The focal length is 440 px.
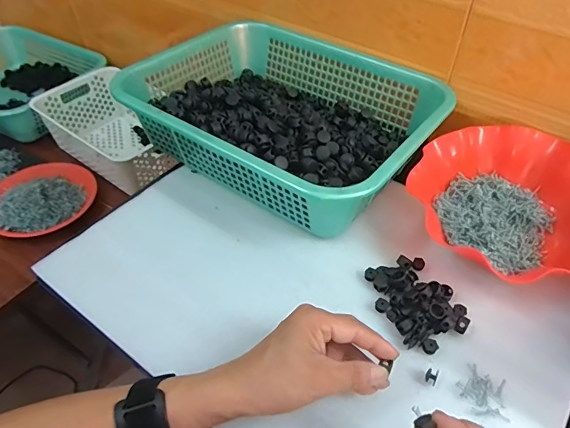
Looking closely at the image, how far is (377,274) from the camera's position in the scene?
46.7 cm

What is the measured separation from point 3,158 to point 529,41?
100.1 centimetres

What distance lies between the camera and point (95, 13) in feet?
4.36

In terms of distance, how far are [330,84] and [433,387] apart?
0.48m

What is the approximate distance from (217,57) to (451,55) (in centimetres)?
36.0

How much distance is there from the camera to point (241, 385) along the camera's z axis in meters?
0.33

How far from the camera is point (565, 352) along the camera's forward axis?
16.11 inches

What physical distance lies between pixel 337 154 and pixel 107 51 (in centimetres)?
117.5

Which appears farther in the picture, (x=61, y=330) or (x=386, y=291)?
(x=61, y=330)

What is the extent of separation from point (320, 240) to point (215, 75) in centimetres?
36.5

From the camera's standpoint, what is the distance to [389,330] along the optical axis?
42.9cm

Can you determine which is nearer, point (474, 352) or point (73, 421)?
point (73, 421)

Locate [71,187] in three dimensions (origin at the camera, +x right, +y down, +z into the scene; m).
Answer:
(-0.425, -0.052, 0.890)

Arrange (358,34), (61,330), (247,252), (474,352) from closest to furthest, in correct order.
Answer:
(474,352)
(247,252)
(358,34)
(61,330)

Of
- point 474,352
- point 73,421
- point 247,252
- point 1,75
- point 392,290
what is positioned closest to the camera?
point 73,421

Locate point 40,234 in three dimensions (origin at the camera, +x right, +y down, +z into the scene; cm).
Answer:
(-44.6, 3.9, 81.6)

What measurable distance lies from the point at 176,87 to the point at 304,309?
0.45 meters

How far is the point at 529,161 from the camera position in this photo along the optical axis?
1.773 ft

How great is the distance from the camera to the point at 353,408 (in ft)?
1.26

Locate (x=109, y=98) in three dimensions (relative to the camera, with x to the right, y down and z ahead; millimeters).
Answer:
(-419, -275, 1070)

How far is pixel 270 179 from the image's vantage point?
485mm

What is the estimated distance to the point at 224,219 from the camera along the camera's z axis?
0.55m

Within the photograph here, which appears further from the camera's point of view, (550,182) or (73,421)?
(550,182)
